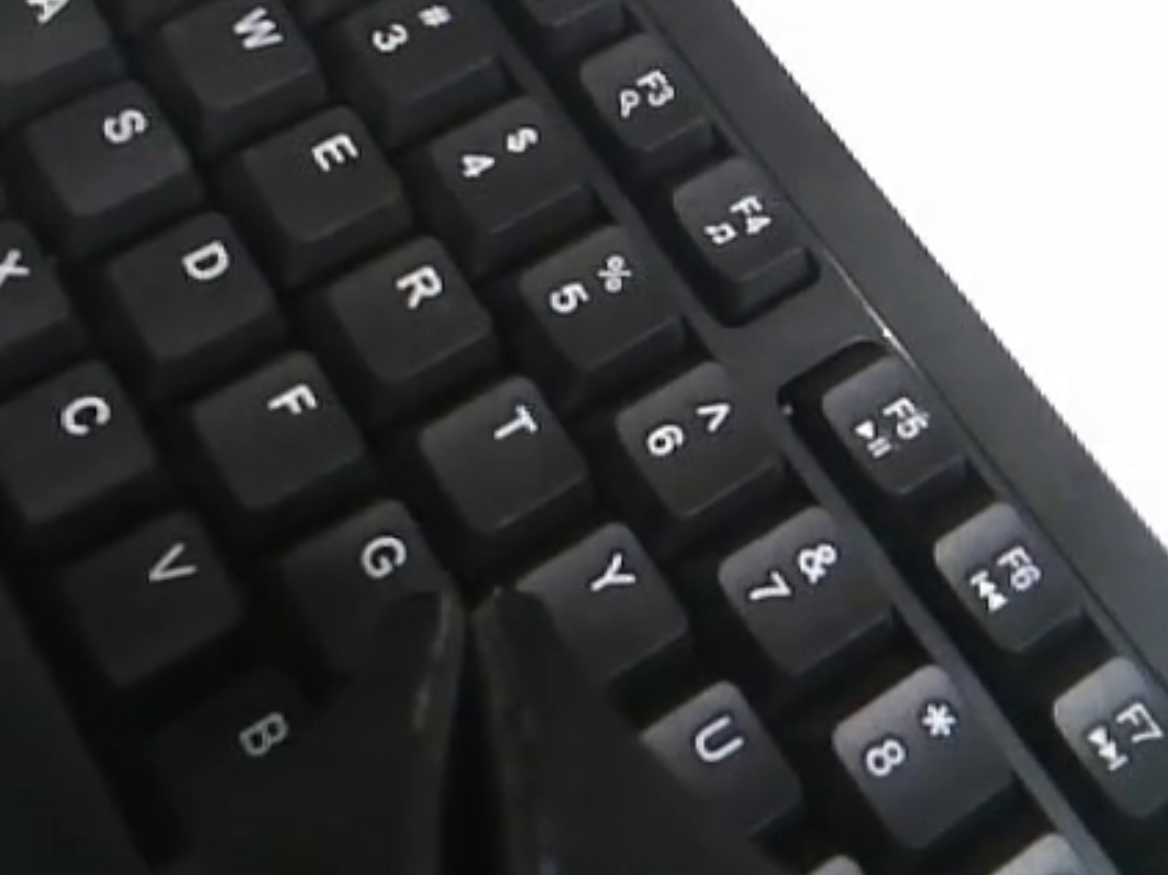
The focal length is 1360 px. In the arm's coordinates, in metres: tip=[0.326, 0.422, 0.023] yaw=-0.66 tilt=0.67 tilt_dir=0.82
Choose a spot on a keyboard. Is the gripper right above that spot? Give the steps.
Keyboard: at (164, 224)
Going straight down, the gripper lands at: (453, 769)
Gap right in the picture ≈ -0.033 m
Gap up in the picture ≈ 0.058 m
Picture right, in the arm's axes = (cos(yaw), sin(yaw)) = (cos(-0.66), sin(-0.66)) = (0.790, -0.613)
Picture up, in the arm's axes = (-sin(yaw), cos(yaw)) = (0.613, 0.790)
Move = gap right × picture right + gap up × picture up = -0.033 × (0.790, -0.613) + 0.058 × (0.613, 0.790) = (0.009, 0.066) m
Goal = tip + move = (0.326, 0.422) + (0.009, 0.066) = (0.335, 0.488) m
Length of the move = √(0.009² + 0.066²) = 0.067 m
Lined up (within 0.02 m)? 0.067 ≥ 0.02, so no
